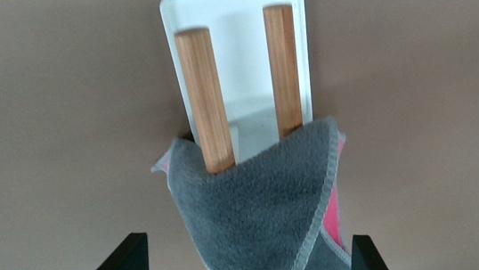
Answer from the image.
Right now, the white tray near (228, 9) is 170 millimeters from the gripper tips.
